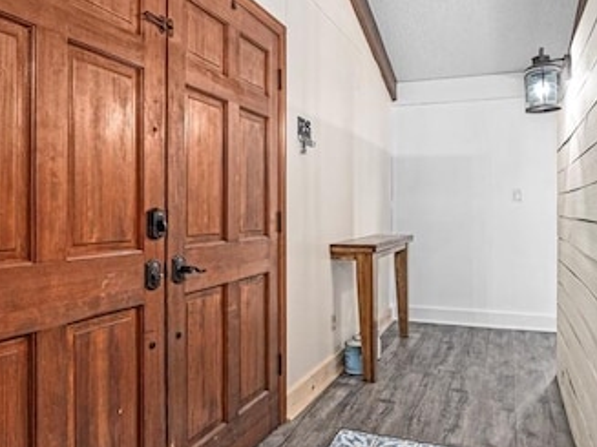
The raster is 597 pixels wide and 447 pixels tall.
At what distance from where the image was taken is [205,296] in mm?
2079

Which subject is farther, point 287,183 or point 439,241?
point 439,241

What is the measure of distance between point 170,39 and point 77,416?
4.11 ft

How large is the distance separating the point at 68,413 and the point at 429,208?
4.07m

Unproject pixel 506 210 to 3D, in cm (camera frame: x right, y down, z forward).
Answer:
(196, -12, 470)

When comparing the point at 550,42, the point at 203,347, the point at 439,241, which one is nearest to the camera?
the point at 203,347

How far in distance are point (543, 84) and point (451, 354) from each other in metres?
2.14

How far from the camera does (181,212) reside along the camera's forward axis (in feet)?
6.21

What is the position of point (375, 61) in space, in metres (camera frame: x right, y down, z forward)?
(0.68, -1.43, 4.42)

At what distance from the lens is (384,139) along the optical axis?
479 centimetres

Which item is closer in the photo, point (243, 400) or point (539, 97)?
point (243, 400)

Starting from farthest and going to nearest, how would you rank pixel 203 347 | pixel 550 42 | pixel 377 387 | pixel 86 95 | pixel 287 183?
pixel 550 42
pixel 377 387
pixel 287 183
pixel 203 347
pixel 86 95

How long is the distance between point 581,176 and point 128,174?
73.1 inches

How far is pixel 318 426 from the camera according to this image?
2.67 m

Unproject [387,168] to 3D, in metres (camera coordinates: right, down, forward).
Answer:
(0.89, -0.54, 4.95)

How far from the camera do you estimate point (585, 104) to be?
2.10 metres

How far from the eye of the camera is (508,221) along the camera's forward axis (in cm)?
470

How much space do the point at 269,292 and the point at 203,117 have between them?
0.93m

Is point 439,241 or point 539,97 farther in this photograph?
point 439,241

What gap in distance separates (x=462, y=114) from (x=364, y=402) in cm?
305

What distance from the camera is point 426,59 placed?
4612 millimetres

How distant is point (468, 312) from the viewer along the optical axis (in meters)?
4.86

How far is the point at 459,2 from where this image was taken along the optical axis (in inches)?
149
